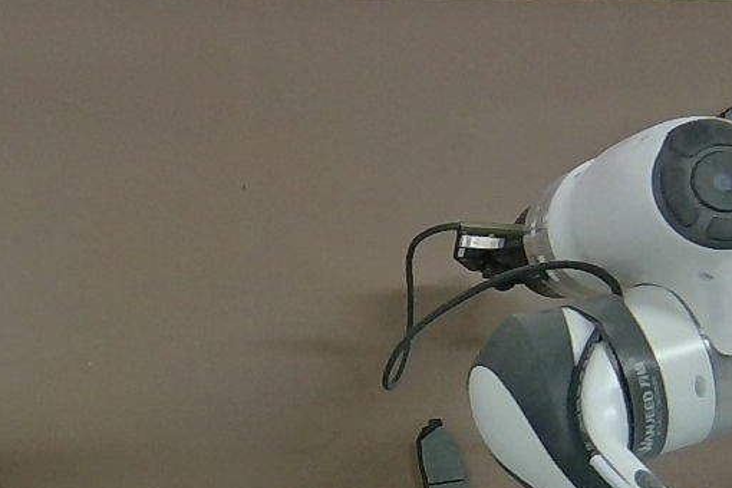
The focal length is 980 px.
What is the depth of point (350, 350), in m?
0.883
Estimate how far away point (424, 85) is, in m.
0.923
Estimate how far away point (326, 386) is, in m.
0.881
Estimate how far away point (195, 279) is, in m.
0.889
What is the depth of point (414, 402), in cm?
88.2
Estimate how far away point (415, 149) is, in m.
0.910
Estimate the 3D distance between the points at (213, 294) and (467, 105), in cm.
29.9
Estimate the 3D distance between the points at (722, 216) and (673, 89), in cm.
49.3
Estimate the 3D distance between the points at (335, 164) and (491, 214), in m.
0.150
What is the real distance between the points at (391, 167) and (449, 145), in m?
0.060
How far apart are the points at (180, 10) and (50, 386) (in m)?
0.375
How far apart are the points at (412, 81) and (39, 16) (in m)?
0.357
